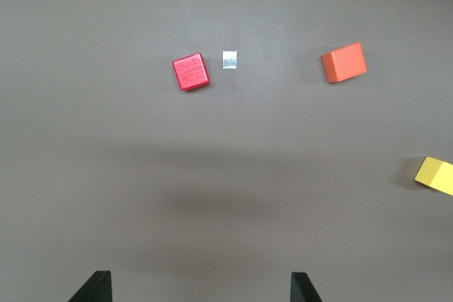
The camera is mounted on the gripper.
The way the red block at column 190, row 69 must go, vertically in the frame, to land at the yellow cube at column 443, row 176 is down.
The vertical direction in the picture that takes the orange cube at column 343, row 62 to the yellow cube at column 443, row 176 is down.
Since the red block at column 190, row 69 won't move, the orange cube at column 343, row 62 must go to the left in the image to meet it.
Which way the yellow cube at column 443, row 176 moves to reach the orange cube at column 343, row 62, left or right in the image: left.
